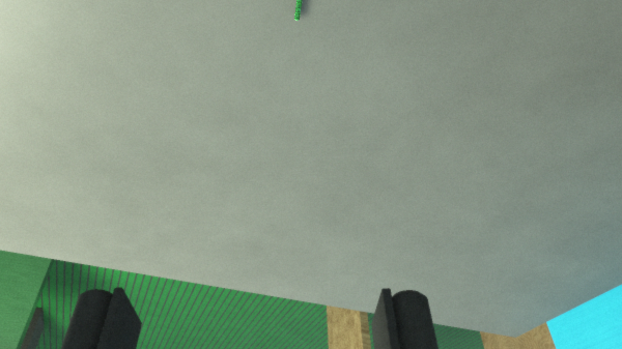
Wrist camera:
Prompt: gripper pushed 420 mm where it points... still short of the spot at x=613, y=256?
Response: No.

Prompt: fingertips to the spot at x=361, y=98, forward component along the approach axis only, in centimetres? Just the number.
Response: 16.9

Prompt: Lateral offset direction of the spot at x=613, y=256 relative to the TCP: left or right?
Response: right

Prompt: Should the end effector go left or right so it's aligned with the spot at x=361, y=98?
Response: right

